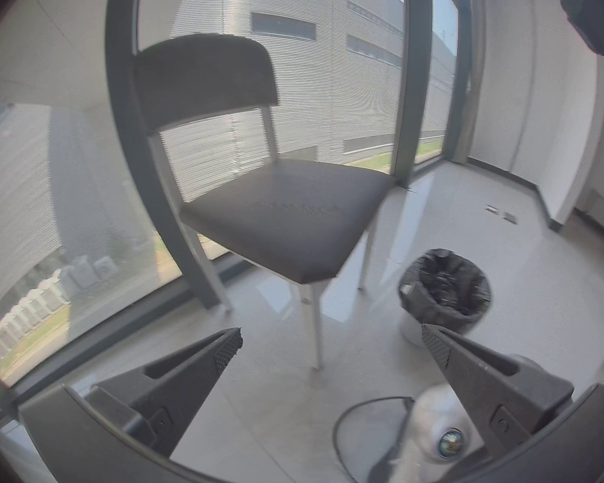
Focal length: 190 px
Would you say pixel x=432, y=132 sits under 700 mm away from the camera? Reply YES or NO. NO
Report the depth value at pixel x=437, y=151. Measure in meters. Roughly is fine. 1.95 m
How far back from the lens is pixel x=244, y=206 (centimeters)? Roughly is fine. 34 cm
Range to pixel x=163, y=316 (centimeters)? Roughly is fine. 64 cm
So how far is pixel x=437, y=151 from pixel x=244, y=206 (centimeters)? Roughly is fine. 265 cm
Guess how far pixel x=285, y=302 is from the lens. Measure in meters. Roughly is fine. 0.69 m
